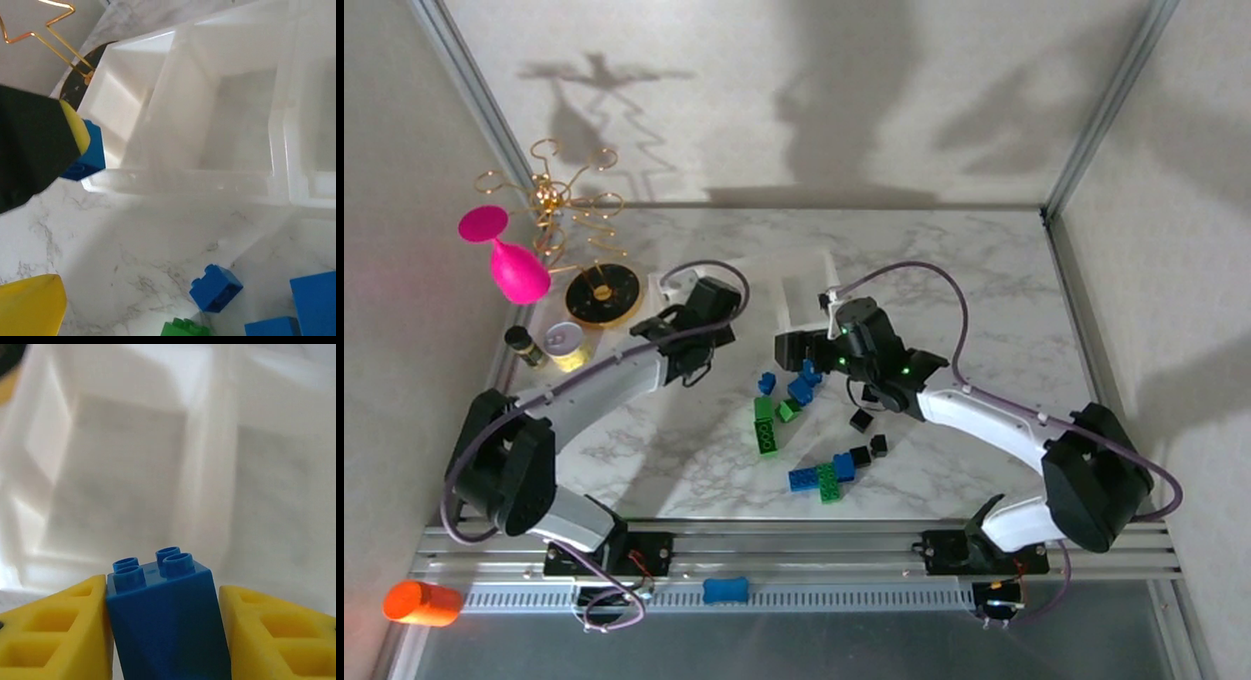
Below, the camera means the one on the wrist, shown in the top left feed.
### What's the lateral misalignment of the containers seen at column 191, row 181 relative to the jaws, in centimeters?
Something like 1.5 centimeters to the left.

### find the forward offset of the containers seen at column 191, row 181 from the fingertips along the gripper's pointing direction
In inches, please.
Around 6.7 inches to go.

